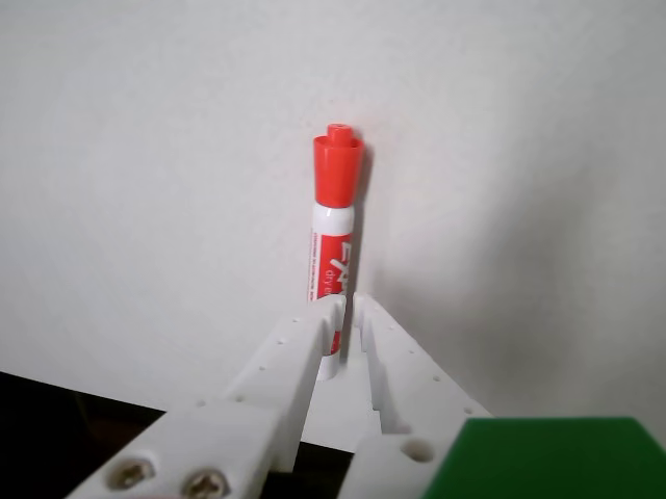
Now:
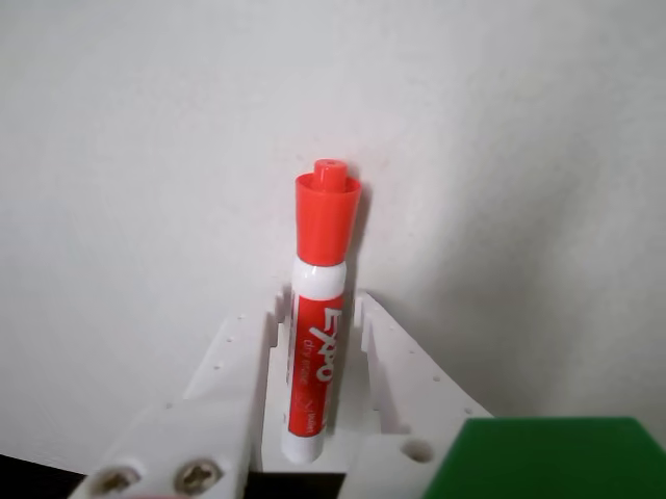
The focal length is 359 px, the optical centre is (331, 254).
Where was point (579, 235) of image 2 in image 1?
[542, 185]
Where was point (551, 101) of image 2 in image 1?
[514, 75]
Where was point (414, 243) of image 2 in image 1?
[409, 195]
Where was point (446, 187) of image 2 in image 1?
[434, 147]
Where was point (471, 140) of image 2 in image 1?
[453, 108]
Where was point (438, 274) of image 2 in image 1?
[429, 221]
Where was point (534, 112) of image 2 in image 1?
[501, 84]
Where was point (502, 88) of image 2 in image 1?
[475, 66]
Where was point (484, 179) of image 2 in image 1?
[464, 140]
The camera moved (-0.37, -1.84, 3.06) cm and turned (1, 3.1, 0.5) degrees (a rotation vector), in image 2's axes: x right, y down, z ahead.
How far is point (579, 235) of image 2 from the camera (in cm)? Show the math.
Match in image 1: (542, 185)
Lens distortion: small
With the camera's turn undone = (542, 185) rotated by (-1, -3.1, -0.5) degrees = (515, 192)
Parallax in x = 515 - 579 = -64 px
Pixels from centre = 515 - 331 = 184 px
Depth = (focal length * move right - pixels from centre * move ahead) / parallax = (359 * (-0.37) - 184 * 3.06) / (-64) = (-132.83 - 563.04) / (-64) = -695.87 / (-64) = 10.9 cm
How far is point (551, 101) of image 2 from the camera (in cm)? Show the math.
Match in image 1: (514, 75)
Lens distortion: small
With the camera's turn undone = (514, 75) rotated by (-1, -3.1, -0.5) degrees = (487, 86)
Parallax in x = 487 - 551 = -64 px
Pixels from centre = 487 - 331 = 156 px
Depth = (focal length * move right - pixels from centre * move ahead) / parallax = (359 * (-0.37) - 156 * 3.06) / (-64) = (-132.83 - 477.36) / (-64) = -610.19 / (-64) = 9.5 cm
